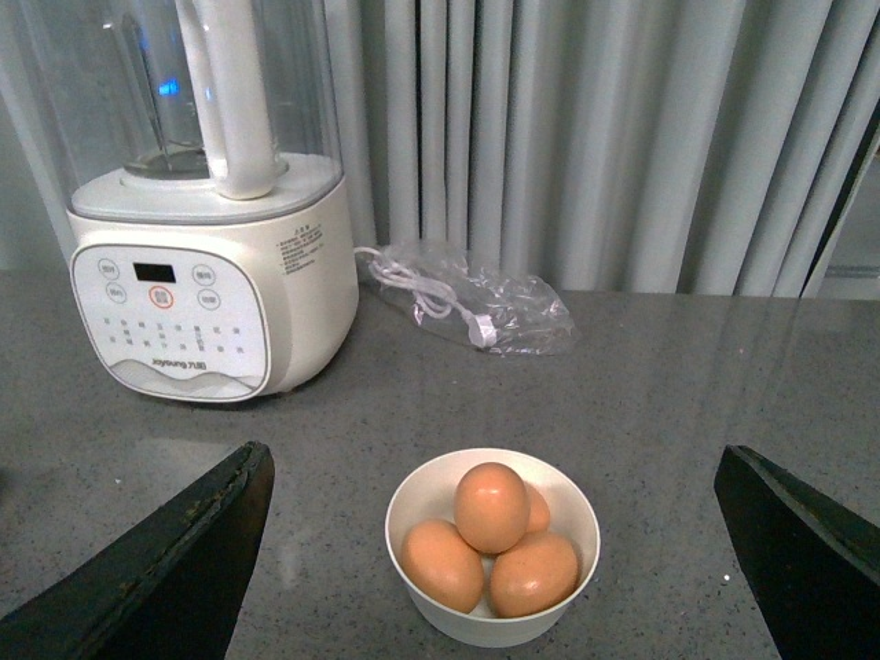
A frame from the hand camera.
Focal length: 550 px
to reach the white bowl at (420,498) do the jaws go right? (yes/no)
no
wrist cam says up or down from the tool axis for the white bowl at (420,498)?
down
Depth of the white bowl at (420,498) from the viewer (cm)? Roughly is fine.
34 centimeters
